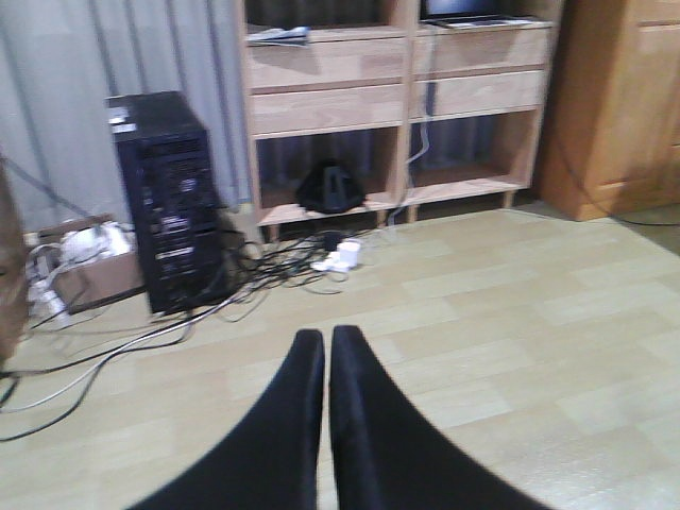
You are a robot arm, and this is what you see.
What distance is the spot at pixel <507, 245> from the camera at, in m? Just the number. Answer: 2.027
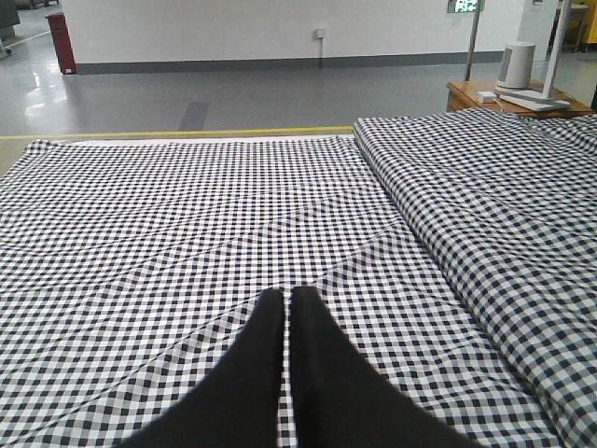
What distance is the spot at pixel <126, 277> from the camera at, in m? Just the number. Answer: 0.872
